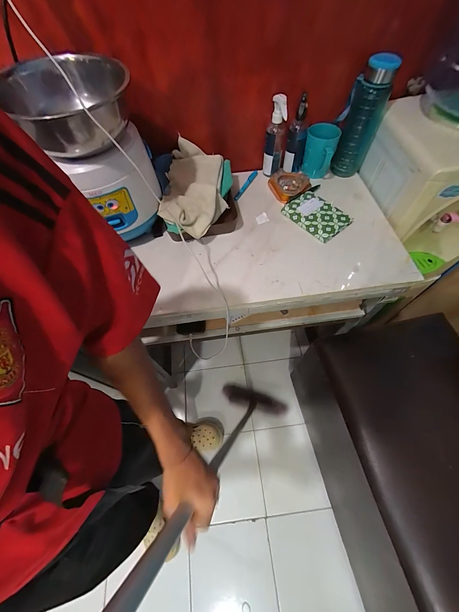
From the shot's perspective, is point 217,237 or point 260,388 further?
point 260,388

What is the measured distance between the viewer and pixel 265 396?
1.110 metres

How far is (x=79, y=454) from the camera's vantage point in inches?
12.14

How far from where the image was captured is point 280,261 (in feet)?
1.879

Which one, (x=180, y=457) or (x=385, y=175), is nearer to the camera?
(x=180, y=457)

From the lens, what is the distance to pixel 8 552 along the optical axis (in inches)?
9.53

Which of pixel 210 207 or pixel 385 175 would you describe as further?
pixel 385 175

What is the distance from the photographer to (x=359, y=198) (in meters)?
0.647

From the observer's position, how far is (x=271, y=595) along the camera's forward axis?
830mm

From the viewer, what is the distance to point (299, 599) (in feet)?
2.822

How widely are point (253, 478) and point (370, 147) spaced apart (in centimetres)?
123.6

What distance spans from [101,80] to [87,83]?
1.12 inches

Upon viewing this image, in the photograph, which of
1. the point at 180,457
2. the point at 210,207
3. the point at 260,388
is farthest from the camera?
the point at 260,388

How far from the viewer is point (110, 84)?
0.442 meters

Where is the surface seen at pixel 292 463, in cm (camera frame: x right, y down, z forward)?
(26.6, 66.4, 102.1)

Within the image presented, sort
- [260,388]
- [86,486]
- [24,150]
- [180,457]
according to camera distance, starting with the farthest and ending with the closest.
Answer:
1. [260,388]
2. [180,457]
3. [86,486]
4. [24,150]

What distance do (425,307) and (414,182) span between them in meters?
0.560

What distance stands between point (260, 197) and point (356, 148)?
10.83 inches

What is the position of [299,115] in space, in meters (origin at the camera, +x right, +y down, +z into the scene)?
(0.171, -0.466, 0.591)

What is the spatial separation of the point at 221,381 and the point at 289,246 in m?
0.788

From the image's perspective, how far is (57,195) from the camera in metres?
0.165

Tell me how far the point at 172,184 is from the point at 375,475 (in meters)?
0.870

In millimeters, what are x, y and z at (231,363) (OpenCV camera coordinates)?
(11, 286, 1207)
